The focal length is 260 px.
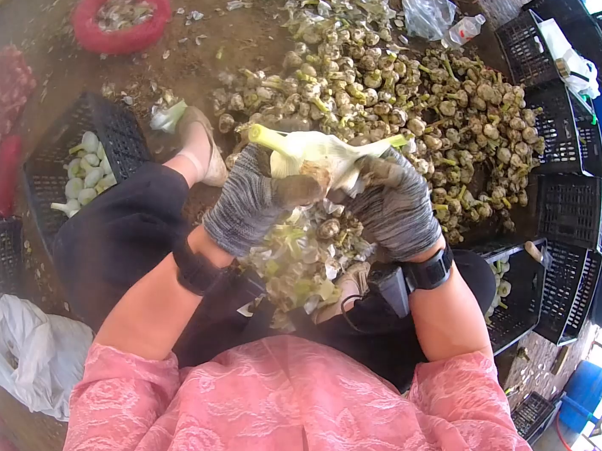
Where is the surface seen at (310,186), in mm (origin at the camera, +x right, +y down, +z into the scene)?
(7, -29, 192)

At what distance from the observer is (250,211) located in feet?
0.709

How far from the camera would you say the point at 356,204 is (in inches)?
10.21

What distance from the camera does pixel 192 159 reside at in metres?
0.481

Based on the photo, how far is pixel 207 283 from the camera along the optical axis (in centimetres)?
23.2

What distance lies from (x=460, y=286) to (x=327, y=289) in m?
0.339

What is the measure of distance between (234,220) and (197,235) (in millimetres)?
43

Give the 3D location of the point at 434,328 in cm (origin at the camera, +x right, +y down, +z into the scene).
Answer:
(15.7, 11.7, 25.9)

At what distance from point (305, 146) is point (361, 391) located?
0.804 ft

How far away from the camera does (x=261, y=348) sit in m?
0.290

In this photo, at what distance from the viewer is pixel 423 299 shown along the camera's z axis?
0.841 ft

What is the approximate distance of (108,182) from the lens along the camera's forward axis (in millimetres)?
491

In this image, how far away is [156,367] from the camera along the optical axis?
226 millimetres

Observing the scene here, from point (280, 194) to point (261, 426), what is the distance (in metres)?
0.195

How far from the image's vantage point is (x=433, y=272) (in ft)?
0.780

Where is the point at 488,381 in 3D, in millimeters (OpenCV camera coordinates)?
(209, 167, 193)
